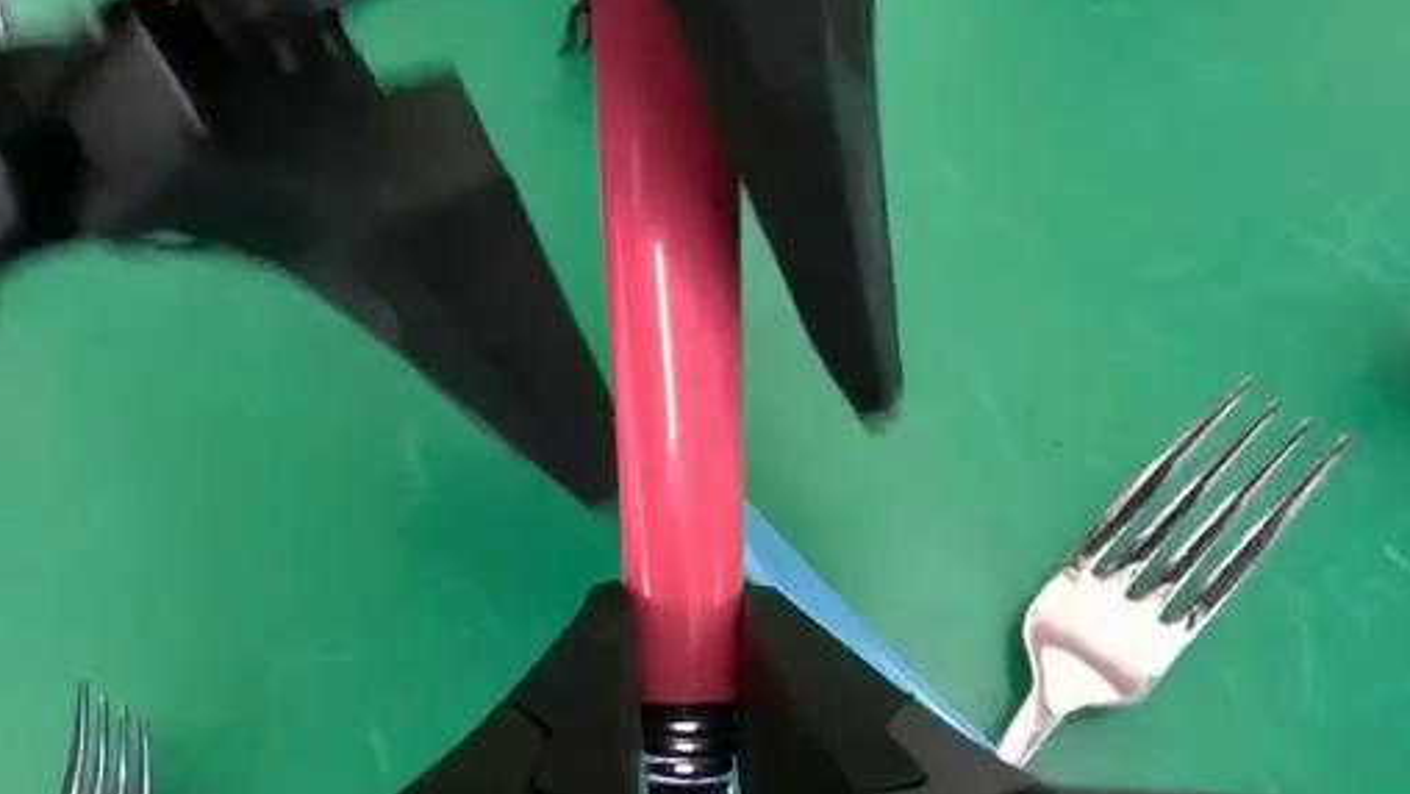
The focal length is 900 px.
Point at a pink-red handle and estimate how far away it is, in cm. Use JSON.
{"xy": [664, 167], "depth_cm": 9.9}
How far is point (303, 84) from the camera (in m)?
0.122
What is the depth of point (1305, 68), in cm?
22.1
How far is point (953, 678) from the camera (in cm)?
18.0
